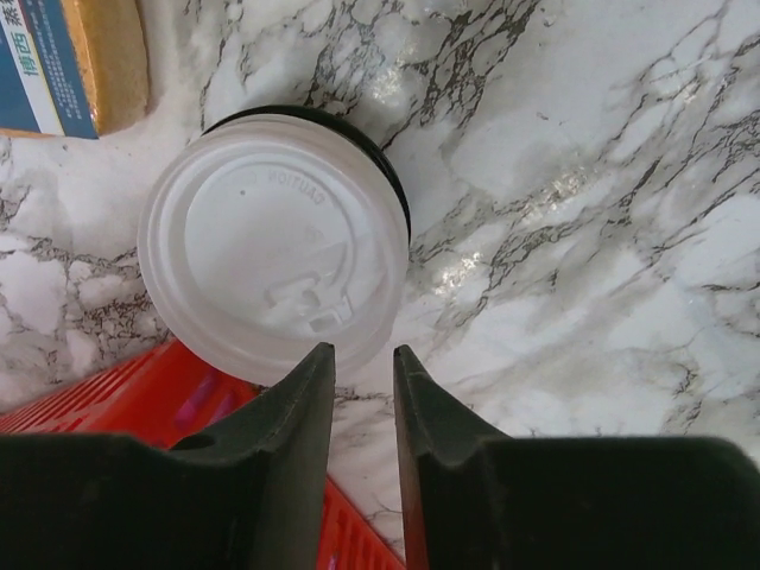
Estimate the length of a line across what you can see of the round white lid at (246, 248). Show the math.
Actual size ≈ 10.0 cm
Opposite edges: (141, 263), (410, 225)
Apparent size = √((410 - 141)² + (263 - 225)²) = 272 px
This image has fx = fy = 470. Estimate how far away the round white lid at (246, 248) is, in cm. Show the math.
Depth = focal length · actual size / apparent size = 470 · 10.0 / 272 = 17.3 cm
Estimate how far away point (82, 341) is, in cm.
26.8
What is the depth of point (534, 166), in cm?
17.5
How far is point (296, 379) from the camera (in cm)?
10.6
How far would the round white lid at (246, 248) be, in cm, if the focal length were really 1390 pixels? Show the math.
Depth = focal length · actual size / apparent size = 1390 · 10.0 / 272 = 51.1 cm
